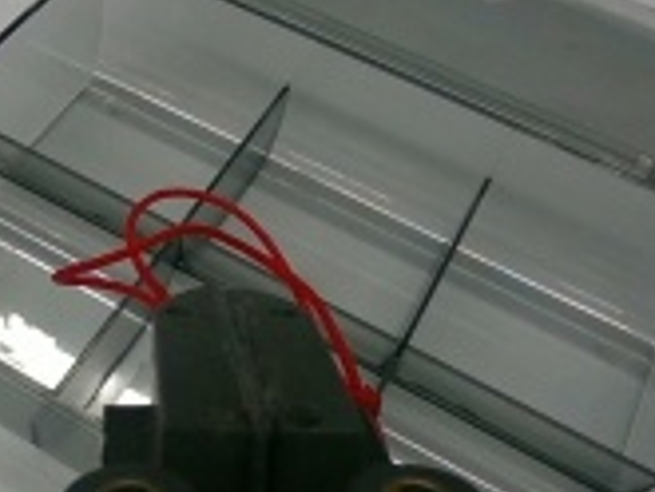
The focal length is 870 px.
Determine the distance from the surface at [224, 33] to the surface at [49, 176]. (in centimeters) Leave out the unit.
6.7
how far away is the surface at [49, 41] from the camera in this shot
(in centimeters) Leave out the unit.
22.8
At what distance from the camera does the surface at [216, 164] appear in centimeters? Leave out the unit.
25.7
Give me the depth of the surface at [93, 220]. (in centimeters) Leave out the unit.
22.0
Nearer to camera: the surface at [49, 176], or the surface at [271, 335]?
surface at [271, 335]
